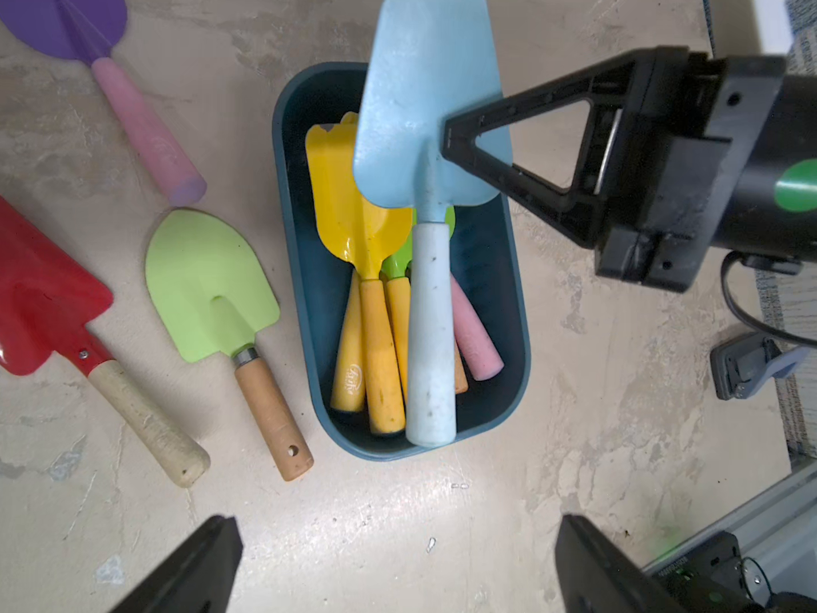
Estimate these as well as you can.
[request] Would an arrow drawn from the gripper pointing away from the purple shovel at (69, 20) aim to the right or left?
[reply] Right.
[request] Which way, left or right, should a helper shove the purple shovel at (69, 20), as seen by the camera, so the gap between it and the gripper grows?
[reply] Left.
